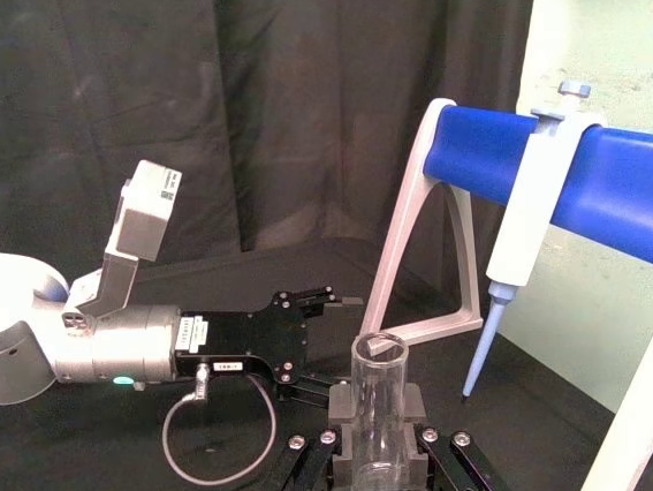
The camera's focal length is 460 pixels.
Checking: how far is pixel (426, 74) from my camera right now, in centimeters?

Around 76.6 cm.

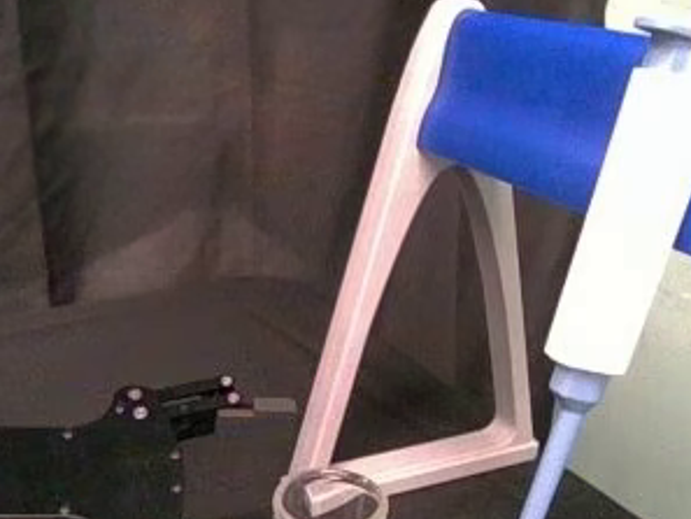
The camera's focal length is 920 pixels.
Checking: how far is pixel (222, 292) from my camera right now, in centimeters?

Around 82.2 cm.

